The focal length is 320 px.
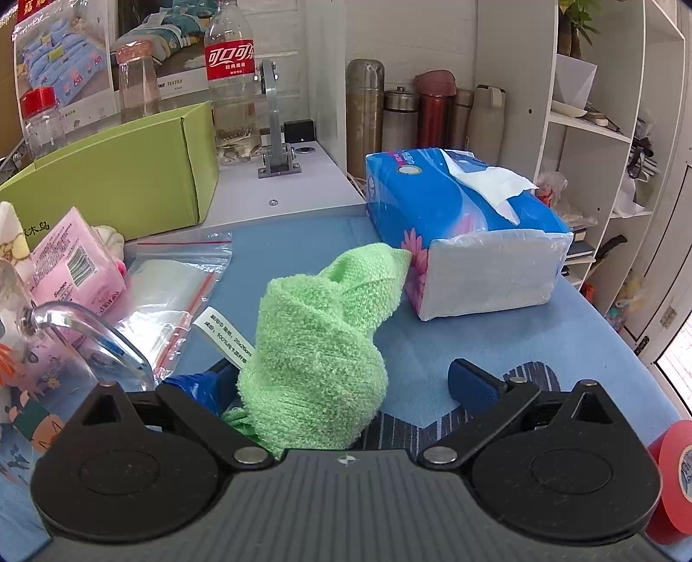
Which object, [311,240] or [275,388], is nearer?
[275,388]

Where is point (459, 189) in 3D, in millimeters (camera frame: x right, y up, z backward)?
(66, 55, -178)

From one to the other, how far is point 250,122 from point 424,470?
1.343 feet

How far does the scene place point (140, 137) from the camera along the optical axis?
18.3 cm

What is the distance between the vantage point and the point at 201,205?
24.1 cm

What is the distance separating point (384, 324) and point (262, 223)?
5.45 inches

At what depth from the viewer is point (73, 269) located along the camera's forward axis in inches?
5.56

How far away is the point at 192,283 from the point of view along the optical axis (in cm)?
20.0

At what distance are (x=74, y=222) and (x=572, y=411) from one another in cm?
25.9

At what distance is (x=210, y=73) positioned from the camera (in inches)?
11.69

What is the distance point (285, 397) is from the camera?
94 mm

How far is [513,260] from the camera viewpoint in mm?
157

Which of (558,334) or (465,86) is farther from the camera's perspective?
(465,86)

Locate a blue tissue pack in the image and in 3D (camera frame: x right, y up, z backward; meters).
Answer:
(467, 233), at (0.058, 0.024, -0.147)

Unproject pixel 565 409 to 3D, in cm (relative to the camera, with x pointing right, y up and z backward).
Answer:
(5.7, -3.3, -6.5)

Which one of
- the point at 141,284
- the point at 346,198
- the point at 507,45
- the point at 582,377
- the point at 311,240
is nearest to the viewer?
the point at 582,377

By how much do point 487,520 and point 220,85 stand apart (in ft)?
1.37

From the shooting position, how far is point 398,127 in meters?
0.51

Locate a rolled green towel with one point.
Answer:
(315, 346)
